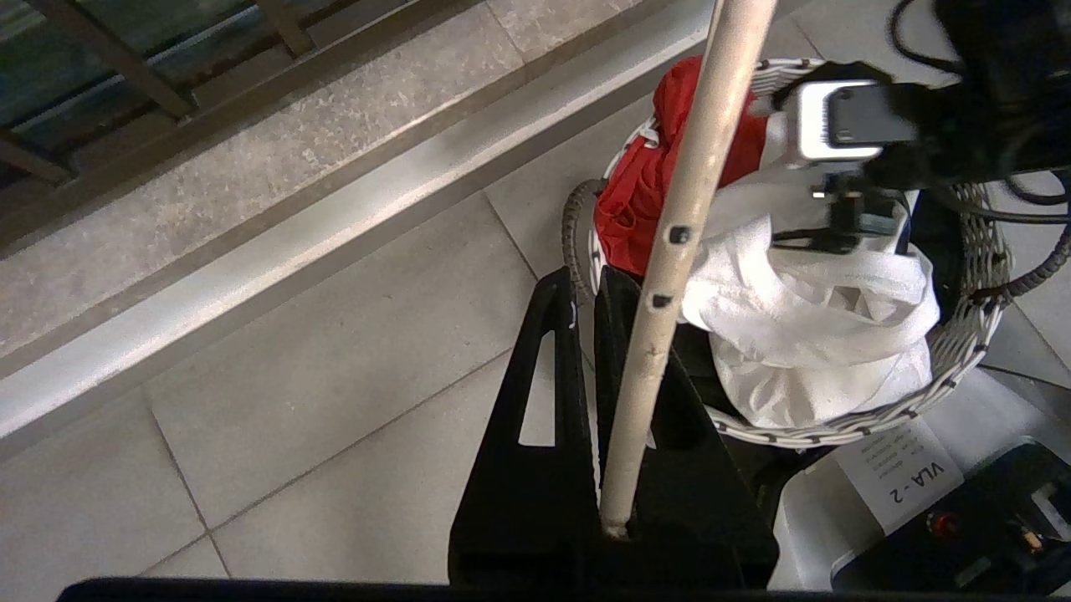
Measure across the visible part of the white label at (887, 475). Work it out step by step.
Actual size ~ 9.9 cm
Edge pixels: (859, 494), (939, 441)
Apparent size = sqrt((939 - 859)**2 + (494 - 441)**2) = 96 px
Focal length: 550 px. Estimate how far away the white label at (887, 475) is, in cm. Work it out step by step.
Depth = focal length * actual size / apparent size = 550 * 9.9 / 96 = 56.7 cm
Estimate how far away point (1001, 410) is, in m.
0.55
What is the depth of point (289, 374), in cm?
81.4
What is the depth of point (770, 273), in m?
0.41
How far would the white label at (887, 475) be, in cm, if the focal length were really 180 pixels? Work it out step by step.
Depth = focal length * actual size / apparent size = 180 * 9.9 / 96 = 18.6 cm
